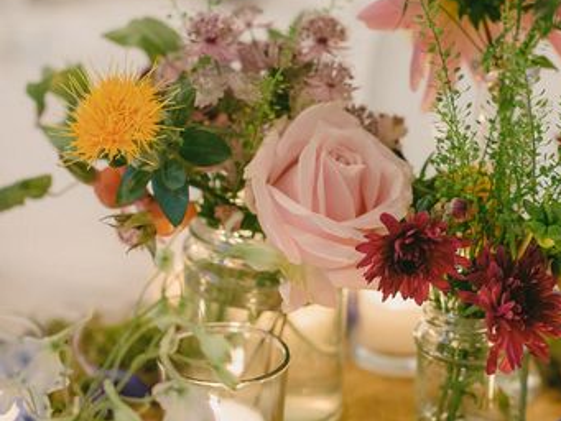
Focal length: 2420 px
What's the span of the glass jar vase seen at 259,305 along its longest direction in m? It's about 0.095 metres long.
Before I pick it up, is the glass jar vase seen at 259,305 wider than 0.076 metres? Return a boolean. false
Say the depth of the floral arrangement seen at 496,76. [m] 0.921 metres, roughly.
Give me the direct distance from the floral arrangement seen at 496,76 to the glass jar vase seen at 259,305. [m] ~0.128 metres
In this picture, how far from the camera is the glass jar vase seen at 259,305 in m? About 0.941 metres from the camera.
